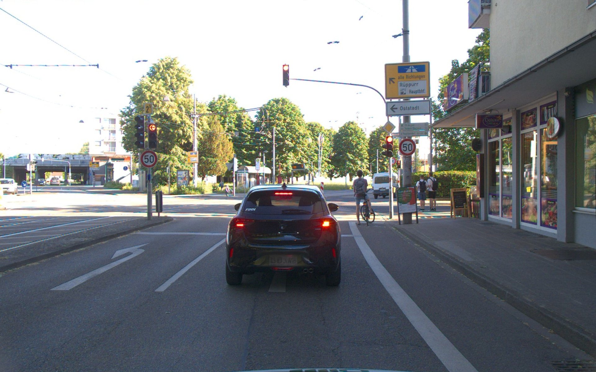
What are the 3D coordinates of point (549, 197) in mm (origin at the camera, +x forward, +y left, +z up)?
(12039, -5922, -326)

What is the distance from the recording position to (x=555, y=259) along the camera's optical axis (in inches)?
338

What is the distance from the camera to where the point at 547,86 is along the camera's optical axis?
10.5 meters

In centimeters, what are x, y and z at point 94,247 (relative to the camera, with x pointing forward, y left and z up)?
(1126, 469, -138)

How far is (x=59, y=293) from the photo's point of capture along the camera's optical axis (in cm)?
670

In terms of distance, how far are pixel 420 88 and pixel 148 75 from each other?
50.2 metres

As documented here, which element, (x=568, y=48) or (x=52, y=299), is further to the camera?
(x=568, y=48)

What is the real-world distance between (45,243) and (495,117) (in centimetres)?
1168

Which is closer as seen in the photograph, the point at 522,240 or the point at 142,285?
the point at 142,285

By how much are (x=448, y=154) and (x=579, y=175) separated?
104 feet

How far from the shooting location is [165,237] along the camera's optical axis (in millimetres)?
13026

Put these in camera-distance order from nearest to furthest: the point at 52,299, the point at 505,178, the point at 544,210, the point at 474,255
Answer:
the point at 52,299
the point at 474,255
the point at 544,210
the point at 505,178

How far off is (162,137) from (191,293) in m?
57.2

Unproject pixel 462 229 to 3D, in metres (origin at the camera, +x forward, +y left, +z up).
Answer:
(14.00, -4.45, -1.23)

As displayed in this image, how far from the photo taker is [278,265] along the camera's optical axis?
6.86 metres

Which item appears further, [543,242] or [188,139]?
[188,139]

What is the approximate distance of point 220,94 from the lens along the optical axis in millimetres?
76630

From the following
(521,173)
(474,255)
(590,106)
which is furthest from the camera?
(521,173)

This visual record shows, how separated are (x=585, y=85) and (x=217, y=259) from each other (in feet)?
26.6

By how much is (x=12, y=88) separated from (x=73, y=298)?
32862 mm

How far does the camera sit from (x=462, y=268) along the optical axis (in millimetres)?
8690

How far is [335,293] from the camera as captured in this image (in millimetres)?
6940

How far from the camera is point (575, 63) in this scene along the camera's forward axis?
27.7 ft
